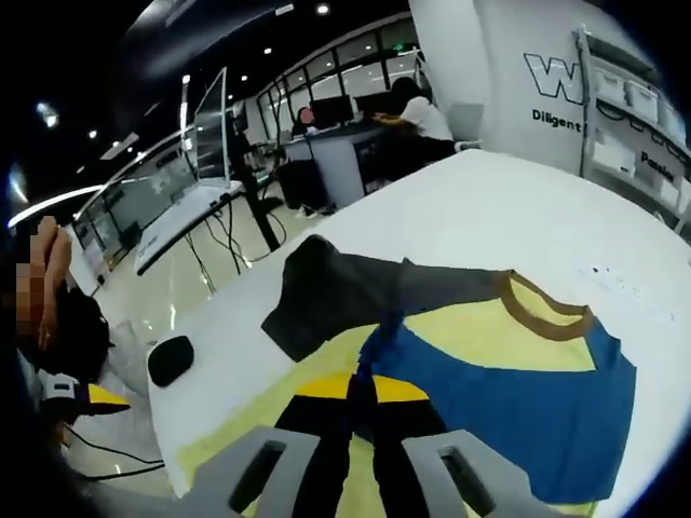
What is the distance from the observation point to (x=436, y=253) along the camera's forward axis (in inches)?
12.02

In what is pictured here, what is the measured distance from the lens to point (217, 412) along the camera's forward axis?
177 millimetres

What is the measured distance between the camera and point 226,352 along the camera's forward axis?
0.790 ft

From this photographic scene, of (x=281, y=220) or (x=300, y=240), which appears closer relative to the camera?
(x=300, y=240)

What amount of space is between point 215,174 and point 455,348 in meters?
0.509

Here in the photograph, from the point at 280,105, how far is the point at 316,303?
5.974 meters

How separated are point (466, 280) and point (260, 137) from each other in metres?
6.521

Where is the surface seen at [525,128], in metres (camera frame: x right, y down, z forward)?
(1.636, -1.388, 1.453)

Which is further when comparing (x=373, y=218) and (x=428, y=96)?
(x=428, y=96)

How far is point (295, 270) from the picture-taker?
247mm

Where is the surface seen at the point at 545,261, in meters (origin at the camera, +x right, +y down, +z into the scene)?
(0.267, -0.013, 0.244)

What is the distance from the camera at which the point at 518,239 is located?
29.1 cm

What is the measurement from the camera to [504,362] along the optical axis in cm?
16.4

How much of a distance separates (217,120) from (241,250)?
198.9 cm

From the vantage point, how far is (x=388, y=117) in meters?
1.698

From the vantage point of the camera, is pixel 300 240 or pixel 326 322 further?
pixel 300 240

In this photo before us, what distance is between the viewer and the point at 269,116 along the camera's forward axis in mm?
4602
